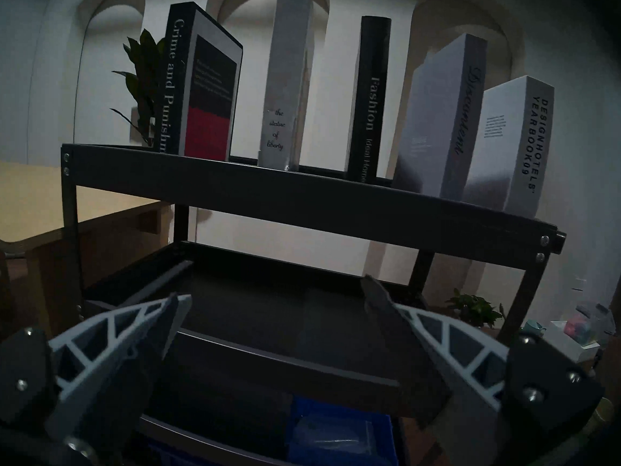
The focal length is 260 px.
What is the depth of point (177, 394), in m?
0.55
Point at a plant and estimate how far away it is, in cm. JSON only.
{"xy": [476, 311], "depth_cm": 139.2}
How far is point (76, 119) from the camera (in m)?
2.04
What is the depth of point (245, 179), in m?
0.30
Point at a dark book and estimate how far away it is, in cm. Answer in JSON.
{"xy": [373, 53], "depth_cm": 27.2}
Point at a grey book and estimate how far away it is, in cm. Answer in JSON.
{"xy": [445, 98], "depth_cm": 27.4}
